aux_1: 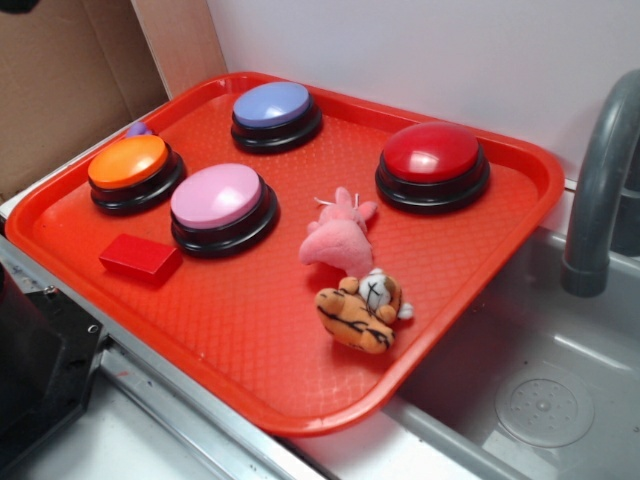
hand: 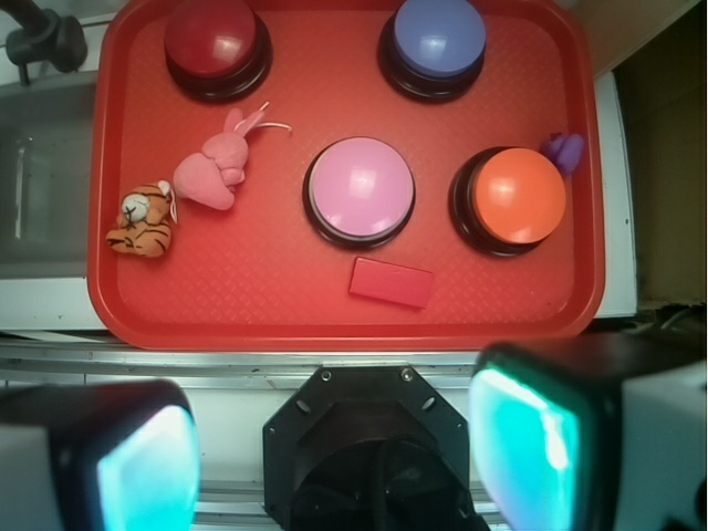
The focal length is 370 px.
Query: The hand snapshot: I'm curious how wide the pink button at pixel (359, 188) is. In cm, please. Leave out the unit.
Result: 7.7
